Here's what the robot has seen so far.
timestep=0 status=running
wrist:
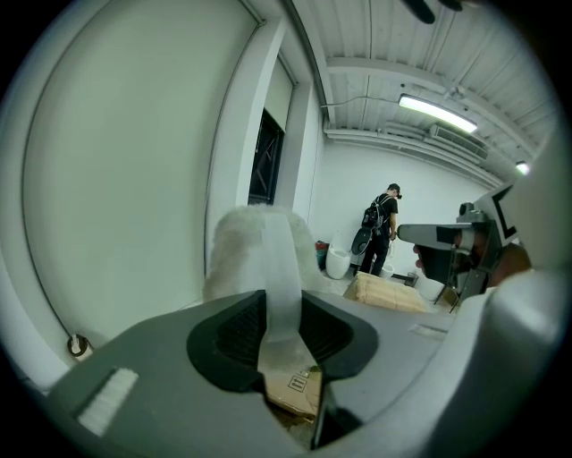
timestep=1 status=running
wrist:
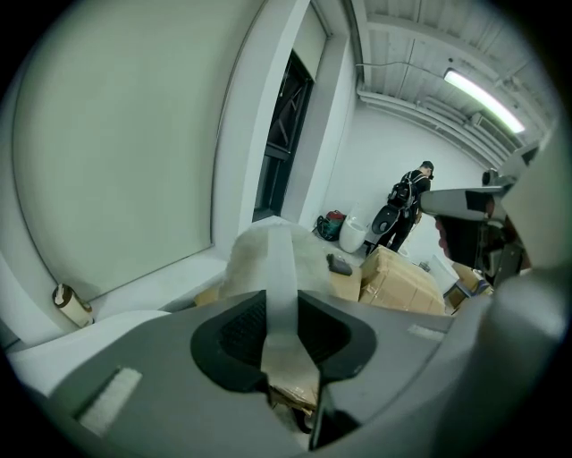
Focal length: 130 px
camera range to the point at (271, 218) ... 4.6 ft.
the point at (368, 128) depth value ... 6.0 ft.
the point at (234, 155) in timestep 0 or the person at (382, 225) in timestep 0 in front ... The point at (234, 155) in timestep 0.
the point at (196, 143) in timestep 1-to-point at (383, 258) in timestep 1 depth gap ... 0.8 ft.
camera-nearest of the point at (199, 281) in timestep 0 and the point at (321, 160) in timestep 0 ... The point at (199, 281) in timestep 0.
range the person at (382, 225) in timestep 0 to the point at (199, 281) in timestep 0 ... 7.4 ft.
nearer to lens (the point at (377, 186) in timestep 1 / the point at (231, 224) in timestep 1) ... The point at (231, 224) in timestep 1.
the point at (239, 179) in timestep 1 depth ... 1.7 ft.
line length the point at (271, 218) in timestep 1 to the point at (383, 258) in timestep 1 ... 3.4 ft.
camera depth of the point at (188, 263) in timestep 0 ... 2.0 ft.
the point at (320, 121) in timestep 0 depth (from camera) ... 5.9 ft.
